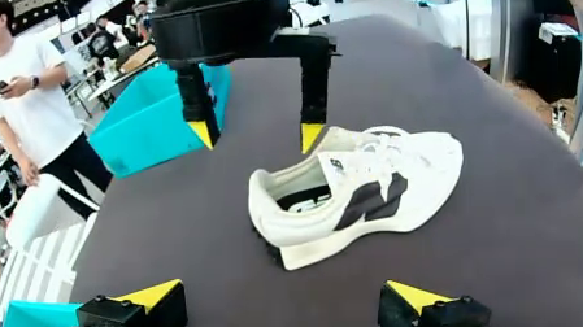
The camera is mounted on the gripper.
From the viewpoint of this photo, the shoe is 27.6 centimetres away.
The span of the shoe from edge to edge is 12.8 centimetres.
